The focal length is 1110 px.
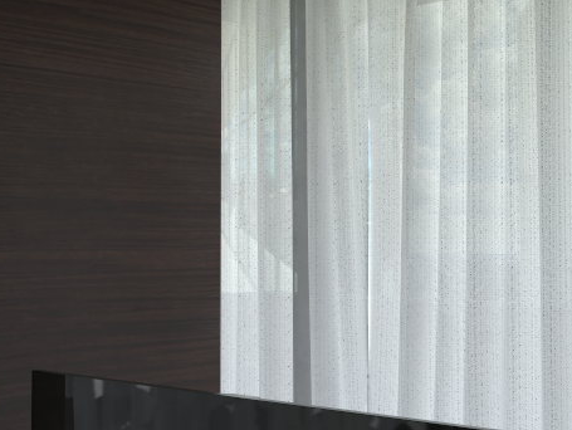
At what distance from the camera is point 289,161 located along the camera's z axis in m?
3.82

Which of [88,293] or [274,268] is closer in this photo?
[88,293]

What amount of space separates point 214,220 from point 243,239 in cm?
97

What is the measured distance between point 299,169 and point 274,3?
589 millimetres

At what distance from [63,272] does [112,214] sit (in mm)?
196

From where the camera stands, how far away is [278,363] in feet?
12.4

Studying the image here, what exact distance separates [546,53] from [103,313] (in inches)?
54.8

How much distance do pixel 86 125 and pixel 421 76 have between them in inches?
45.4

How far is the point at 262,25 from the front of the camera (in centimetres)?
382

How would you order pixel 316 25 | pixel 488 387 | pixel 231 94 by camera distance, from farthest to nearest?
pixel 231 94 → pixel 316 25 → pixel 488 387

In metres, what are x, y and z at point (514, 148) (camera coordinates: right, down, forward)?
(0.66, -0.19, 3.15)

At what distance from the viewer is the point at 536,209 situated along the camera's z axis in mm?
3159

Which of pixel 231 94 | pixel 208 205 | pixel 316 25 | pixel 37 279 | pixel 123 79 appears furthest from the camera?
pixel 231 94

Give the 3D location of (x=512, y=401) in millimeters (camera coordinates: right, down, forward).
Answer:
(643, 530, 3141)

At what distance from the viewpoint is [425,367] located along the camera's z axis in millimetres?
3383

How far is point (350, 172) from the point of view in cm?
361

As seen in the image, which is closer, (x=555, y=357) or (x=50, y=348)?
(x=50, y=348)

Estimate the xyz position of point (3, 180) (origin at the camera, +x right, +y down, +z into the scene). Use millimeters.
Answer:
(-625, -77, 2480)

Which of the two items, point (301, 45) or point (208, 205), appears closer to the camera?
point (208, 205)

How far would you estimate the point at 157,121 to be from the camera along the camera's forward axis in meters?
2.80

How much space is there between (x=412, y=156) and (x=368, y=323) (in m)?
0.56

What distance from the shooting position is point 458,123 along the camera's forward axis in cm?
333

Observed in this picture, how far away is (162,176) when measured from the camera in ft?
9.23
